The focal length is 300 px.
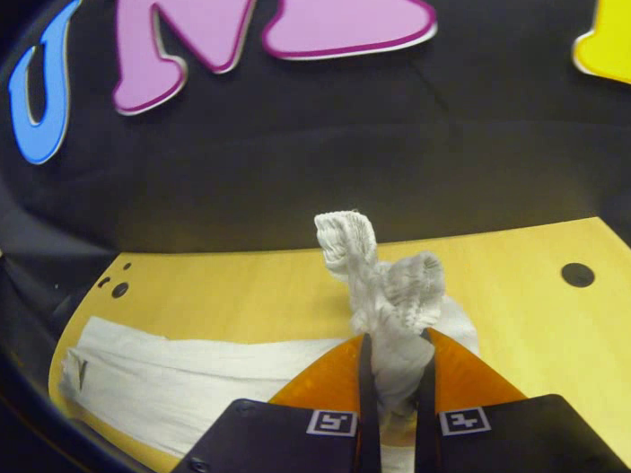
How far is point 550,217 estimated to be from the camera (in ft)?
1.210

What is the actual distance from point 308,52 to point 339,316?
0.358 meters

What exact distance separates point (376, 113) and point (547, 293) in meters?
0.347

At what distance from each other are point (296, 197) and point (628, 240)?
0.655 m

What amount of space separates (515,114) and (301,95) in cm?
24.1

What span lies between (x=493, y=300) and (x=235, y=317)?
14.57 inches

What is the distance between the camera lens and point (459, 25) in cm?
17.1

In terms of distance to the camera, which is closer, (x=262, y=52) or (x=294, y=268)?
(x=262, y=52)

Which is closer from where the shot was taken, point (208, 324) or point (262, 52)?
point (262, 52)

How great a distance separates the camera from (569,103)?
19.9cm

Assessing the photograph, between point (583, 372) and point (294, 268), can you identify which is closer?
point (583, 372)

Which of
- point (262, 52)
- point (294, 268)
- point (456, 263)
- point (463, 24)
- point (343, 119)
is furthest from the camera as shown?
point (294, 268)

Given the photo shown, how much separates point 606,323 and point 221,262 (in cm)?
63.1

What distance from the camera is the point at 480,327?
11.53 inches

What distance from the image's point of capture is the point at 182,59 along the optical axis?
0.777ft

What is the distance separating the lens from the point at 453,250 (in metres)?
0.415

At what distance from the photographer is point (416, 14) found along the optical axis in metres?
0.172

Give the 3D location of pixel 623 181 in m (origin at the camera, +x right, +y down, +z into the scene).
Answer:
(0.503, -0.093, 0.261)

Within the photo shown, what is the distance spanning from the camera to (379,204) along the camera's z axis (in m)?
0.385

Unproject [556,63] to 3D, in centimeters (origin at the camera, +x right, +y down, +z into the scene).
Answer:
(23.8, -20.8, 16.6)

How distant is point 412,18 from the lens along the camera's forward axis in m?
0.175

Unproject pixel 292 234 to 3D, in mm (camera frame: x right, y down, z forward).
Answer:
(-38, -3, 463)

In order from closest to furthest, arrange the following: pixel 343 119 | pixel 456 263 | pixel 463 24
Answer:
1. pixel 463 24
2. pixel 343 119
3. pixel 456 263
